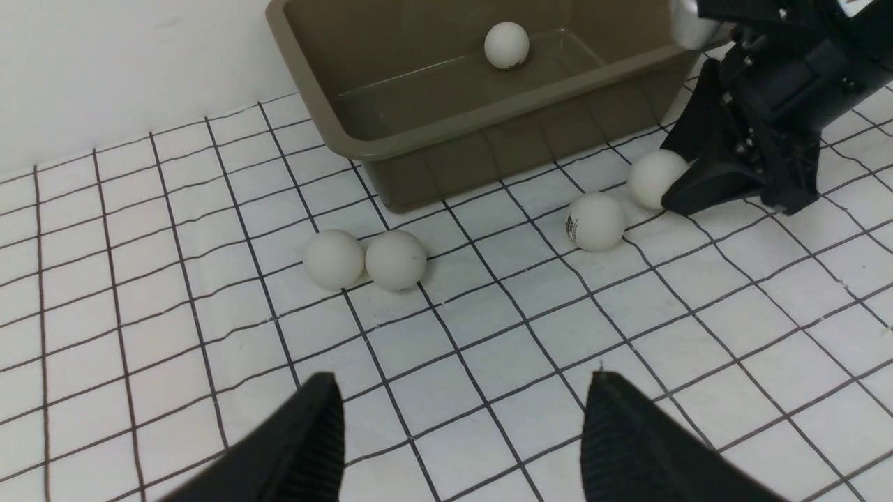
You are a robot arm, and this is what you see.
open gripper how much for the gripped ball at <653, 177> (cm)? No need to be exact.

The real-world width of the gripped ball at <653, 177> is close to 3 cm.

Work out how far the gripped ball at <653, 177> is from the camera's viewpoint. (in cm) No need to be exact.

The gripped ball at <653, 177> appears at a camera distance of 43 cm.

